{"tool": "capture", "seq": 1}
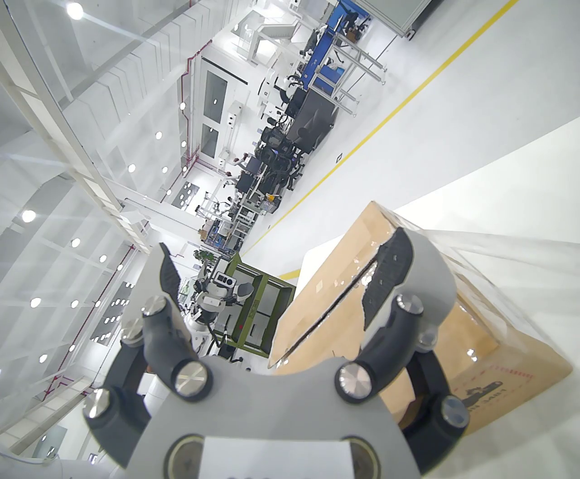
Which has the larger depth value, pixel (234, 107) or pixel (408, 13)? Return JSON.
{"answer": "pixel (234, 107)"}
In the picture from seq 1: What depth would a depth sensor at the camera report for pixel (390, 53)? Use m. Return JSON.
{"answer_m": 2.95}
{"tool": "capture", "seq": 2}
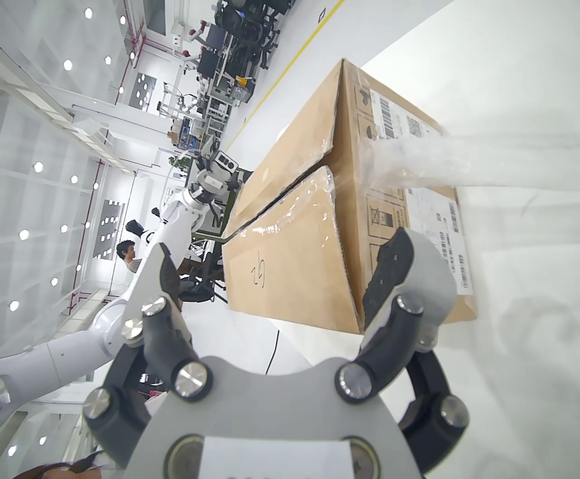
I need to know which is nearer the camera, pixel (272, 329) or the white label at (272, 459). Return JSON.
{"answer": "white label at (272, 459)"}
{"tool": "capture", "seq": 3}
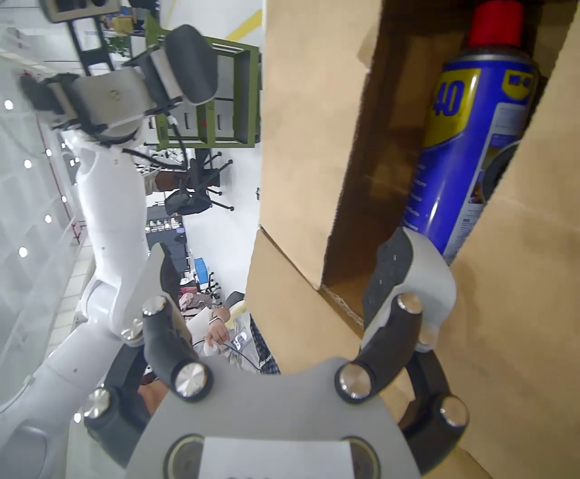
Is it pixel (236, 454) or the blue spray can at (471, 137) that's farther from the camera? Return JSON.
{"answer": "blue spray can at (471, 137)"}
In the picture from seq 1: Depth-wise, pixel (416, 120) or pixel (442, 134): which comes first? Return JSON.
{"answer": "pixel (442, 134)"}
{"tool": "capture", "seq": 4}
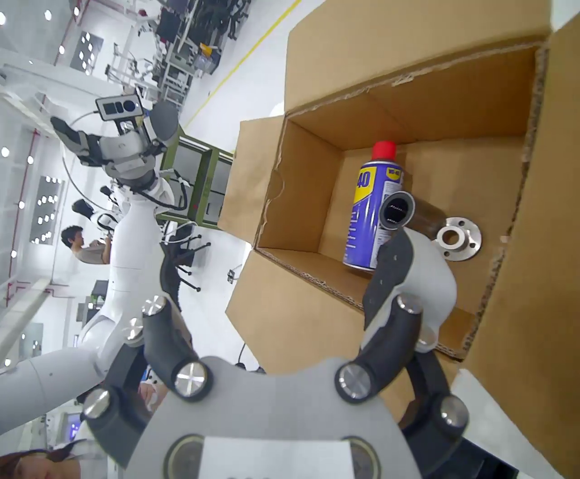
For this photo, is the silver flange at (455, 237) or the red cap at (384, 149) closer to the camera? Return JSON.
{"answer": "silver flange"}
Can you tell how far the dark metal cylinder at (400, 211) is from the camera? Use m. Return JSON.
{"answer_m": 0.28}
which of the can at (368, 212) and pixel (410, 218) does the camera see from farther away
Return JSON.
{"answer": "can at (368, 212)"}
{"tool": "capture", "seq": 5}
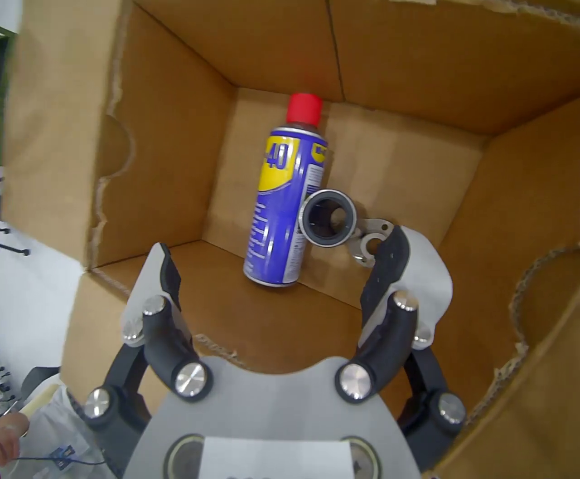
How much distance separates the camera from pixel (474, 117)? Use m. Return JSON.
{"answer_m": 0.17}
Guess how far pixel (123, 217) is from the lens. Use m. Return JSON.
{"answer_m": 0.20}
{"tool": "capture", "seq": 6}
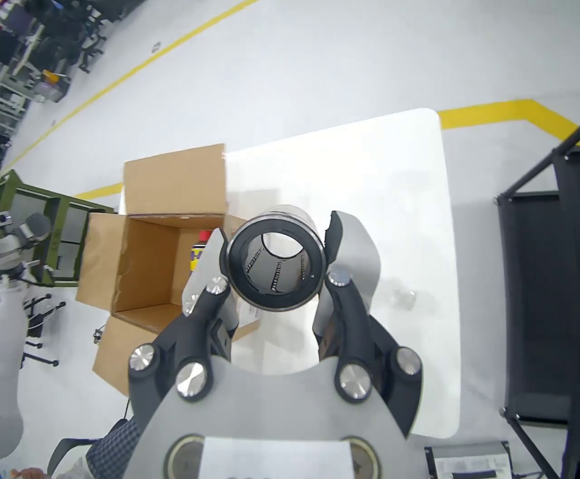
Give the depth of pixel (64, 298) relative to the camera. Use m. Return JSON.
{"answer_m": 1.90}
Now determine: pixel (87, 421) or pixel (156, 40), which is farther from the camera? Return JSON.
{"answer": "pixel (156, 40)"}
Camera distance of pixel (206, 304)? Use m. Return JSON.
{"answer_m": 0.08}
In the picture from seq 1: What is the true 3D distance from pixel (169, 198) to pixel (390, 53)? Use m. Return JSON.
{"answer_m": 5.97}
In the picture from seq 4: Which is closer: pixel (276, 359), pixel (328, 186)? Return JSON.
{"answer": "pixel (276, 359)"}
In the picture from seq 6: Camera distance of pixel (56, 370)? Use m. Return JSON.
{"answer_m": 1.76}
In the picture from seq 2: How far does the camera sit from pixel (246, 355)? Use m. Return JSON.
{"answer_m": 1.97}
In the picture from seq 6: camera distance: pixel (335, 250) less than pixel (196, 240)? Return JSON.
{"answer": true}
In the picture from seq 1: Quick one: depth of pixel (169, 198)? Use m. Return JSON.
{"answer_m": 6.05}
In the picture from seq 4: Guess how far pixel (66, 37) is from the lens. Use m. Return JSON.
{"answer_m": 3.80}
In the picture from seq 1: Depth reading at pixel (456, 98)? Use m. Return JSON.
{"answer_m": 1.42}
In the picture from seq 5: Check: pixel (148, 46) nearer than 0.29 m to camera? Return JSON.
{"answer": true}
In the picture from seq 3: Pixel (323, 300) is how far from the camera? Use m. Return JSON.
{"answer_m": 0.17}
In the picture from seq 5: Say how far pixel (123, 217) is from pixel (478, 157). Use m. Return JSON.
{"answer_m": 0.35}
